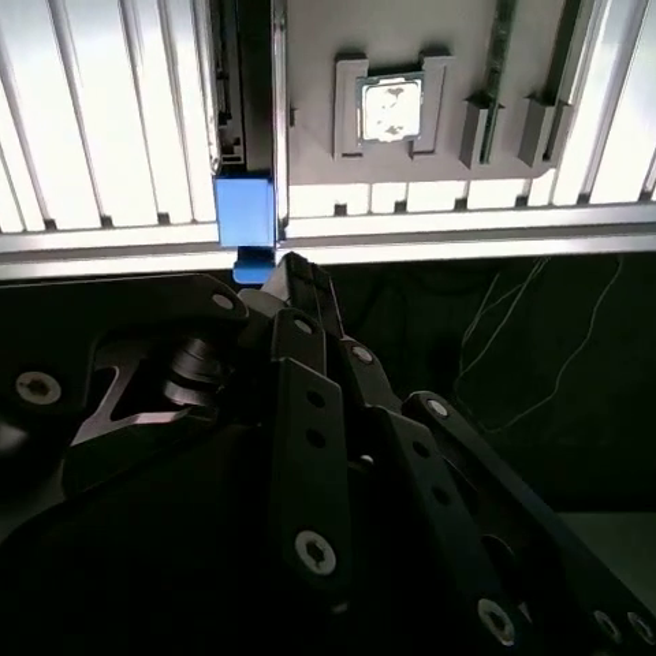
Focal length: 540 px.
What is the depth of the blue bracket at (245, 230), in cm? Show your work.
Physical size ~ 2.1 cm
Edges: (219, 232), (275, 228)
Size in the image = sqrt((275 - 219)**2 + (232 - 228)**2) = 56 px
Distance from the camera = focal length * physical size / size in the image = 540 * 2.1 / 56 = 20.2 cm
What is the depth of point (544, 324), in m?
1.413
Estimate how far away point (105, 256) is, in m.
0.385
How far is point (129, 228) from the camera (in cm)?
37.4
